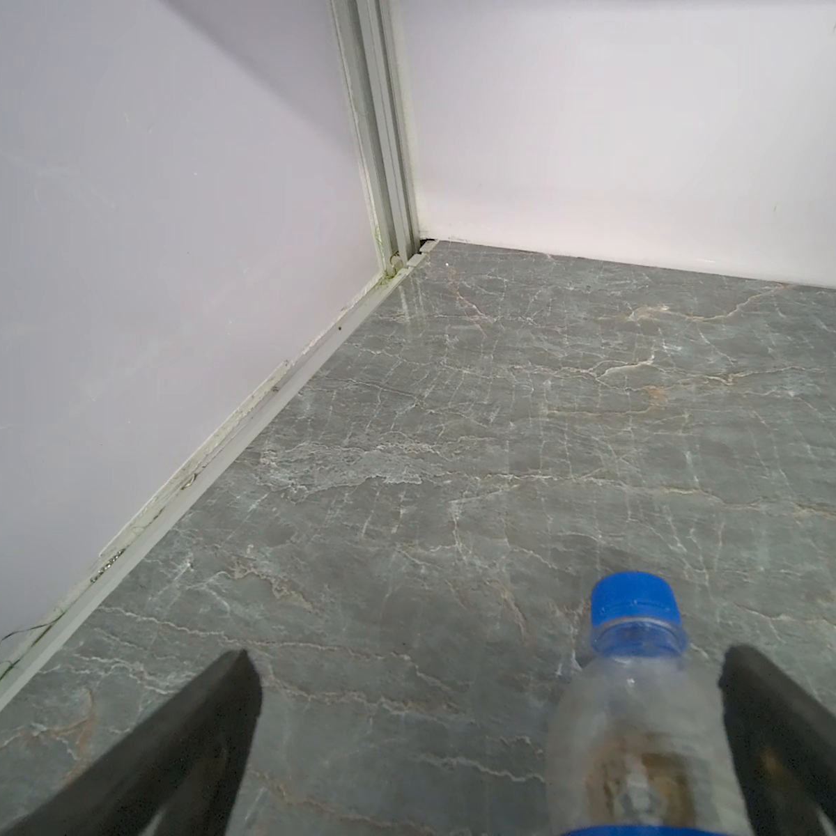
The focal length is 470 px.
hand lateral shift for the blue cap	5.4 cm right
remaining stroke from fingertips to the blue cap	5.7 cm
